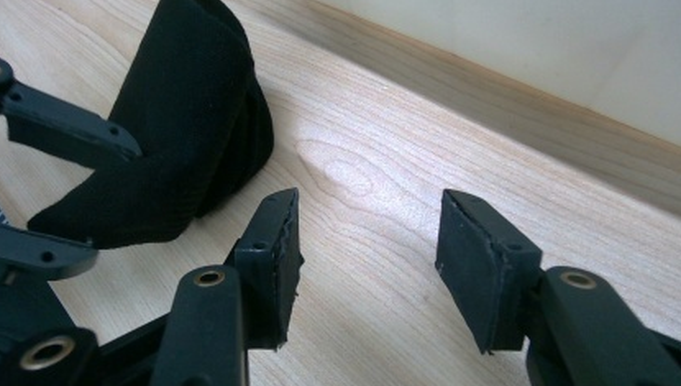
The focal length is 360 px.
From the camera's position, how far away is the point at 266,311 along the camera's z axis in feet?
0.223

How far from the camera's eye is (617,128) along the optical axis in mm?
133

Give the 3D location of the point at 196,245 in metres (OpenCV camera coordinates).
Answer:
(-0.066, 0.024, 0.163)

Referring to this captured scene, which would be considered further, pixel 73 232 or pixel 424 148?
pixel 424 148

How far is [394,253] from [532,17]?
9.2 cm

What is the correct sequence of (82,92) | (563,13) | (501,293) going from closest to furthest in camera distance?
(501,293), (563,13), (82,92)

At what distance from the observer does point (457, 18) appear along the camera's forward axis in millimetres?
134

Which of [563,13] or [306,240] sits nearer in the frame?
[563,13]

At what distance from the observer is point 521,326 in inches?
2.71

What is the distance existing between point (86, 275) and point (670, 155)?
9.91 inches

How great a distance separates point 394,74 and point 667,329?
13.6 centimetres

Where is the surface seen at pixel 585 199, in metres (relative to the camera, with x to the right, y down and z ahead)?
(0.088, 0.002, 0.128)

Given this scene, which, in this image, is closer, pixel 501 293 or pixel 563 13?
pixel 501 293

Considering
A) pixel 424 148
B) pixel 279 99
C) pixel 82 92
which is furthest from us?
pixel 82 92

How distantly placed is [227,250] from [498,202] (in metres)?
0.114

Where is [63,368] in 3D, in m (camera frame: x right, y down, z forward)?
(-0.037, 0.023, 0.047)

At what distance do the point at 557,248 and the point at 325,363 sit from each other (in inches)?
3.64

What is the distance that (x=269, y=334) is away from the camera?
0.224 feet

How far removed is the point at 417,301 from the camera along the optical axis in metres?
0.131

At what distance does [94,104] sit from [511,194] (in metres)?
0.238

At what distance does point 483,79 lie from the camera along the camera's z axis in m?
0.154

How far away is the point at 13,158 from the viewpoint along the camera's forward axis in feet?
0.722

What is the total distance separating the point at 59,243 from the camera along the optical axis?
4.10 inches
